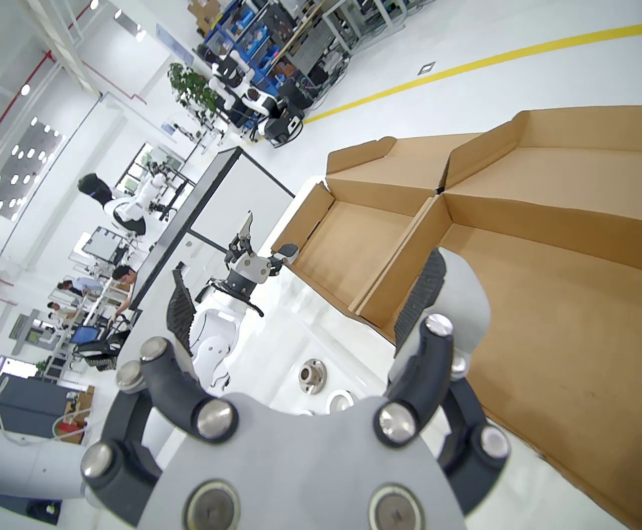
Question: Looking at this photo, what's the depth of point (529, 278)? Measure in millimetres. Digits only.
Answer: 267

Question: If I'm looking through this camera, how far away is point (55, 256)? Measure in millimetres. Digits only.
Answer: 4258

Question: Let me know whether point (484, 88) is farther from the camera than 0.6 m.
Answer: Yep.

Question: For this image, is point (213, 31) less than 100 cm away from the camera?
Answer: Nope.

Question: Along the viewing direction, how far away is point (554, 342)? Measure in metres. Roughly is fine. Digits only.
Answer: 0.22

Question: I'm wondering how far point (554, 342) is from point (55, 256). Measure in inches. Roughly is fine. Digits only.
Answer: 250

